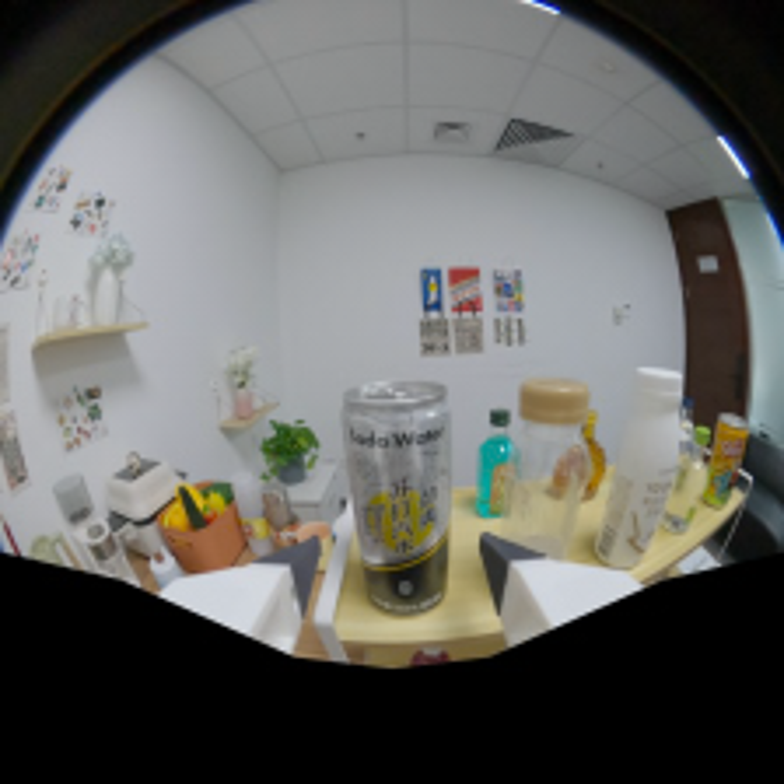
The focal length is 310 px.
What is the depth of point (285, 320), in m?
1.923
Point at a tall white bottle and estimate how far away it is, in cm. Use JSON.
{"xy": [645, 467], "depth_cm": 13.8}
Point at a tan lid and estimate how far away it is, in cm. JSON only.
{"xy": [547, 400], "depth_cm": 13.2}
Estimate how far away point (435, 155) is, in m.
1.649
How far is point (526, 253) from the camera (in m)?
1.771
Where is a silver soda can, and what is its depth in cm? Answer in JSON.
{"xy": [397, 435], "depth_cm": 12.9}
